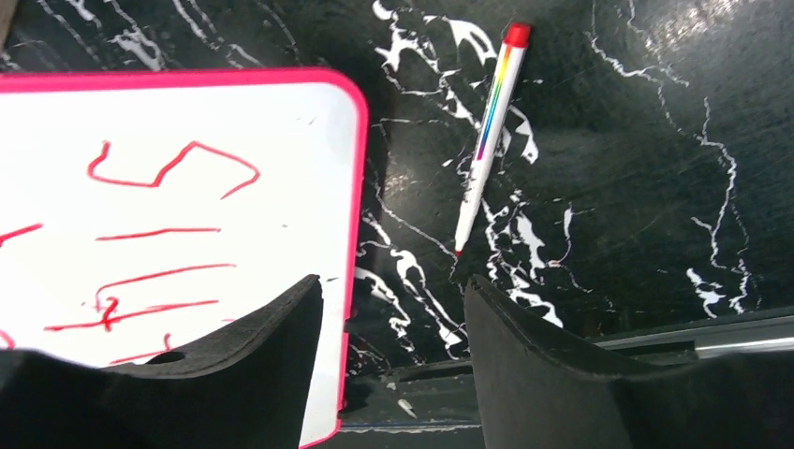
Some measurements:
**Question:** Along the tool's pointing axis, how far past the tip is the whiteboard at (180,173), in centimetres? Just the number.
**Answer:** 5.7

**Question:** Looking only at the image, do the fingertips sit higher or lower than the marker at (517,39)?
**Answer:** lower

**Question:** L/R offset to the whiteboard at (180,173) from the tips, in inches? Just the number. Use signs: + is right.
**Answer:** -3.6

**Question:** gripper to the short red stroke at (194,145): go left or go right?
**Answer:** left

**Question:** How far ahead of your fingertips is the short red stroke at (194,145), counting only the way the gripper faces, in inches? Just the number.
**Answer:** 2.4

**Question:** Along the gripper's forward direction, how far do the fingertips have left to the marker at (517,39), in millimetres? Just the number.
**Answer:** 90

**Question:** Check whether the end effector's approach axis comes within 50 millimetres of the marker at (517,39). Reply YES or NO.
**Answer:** NO

